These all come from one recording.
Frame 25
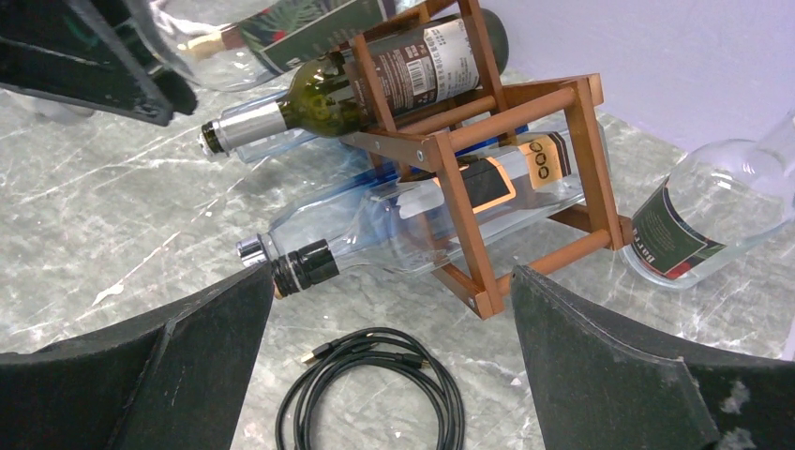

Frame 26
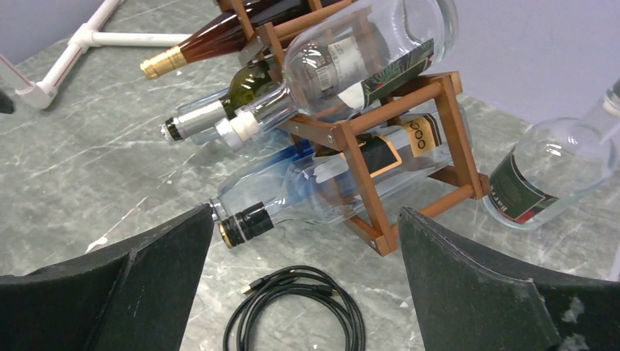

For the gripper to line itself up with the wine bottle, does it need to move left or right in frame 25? Right.
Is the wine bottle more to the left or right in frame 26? Right.
